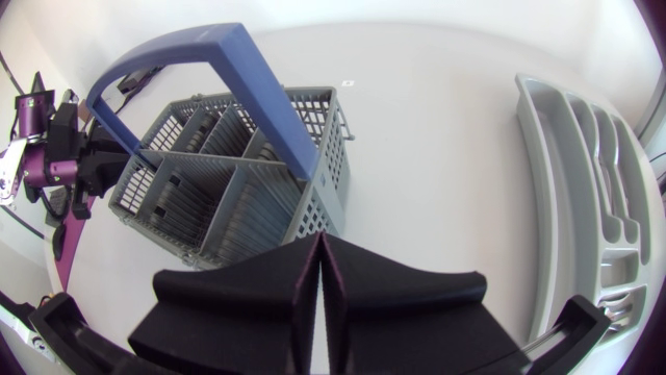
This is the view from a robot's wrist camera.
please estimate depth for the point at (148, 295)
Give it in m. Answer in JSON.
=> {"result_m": 0.234}
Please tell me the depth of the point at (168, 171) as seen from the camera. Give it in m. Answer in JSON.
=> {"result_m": 0.208}
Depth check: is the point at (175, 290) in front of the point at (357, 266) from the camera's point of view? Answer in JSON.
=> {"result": true}
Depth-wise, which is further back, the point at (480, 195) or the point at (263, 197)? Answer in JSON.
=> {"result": "point at (480, 195)"}
